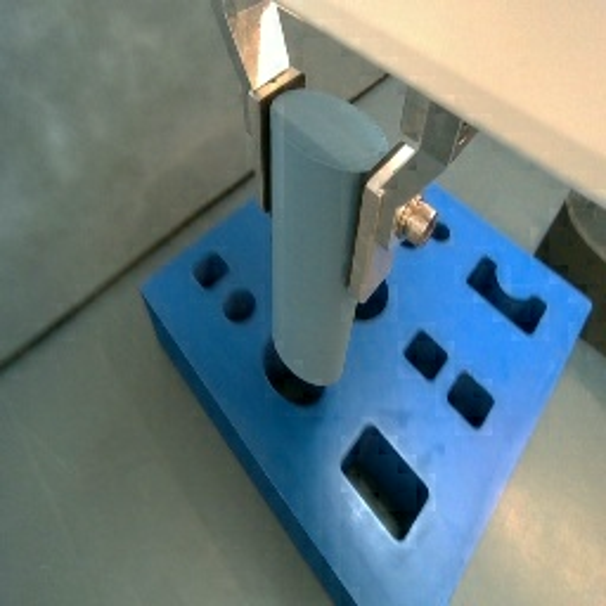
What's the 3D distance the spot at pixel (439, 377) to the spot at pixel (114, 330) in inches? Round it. 10 inches
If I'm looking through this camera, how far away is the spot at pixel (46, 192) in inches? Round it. 11 inches
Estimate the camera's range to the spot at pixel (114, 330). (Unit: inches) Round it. 12 inches
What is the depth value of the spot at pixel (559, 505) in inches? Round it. 10 inches
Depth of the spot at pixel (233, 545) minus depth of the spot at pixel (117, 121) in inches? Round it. -3 inches
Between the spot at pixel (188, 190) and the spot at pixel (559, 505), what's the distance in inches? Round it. 14 inches
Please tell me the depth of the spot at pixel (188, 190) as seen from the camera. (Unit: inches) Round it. 14 inches
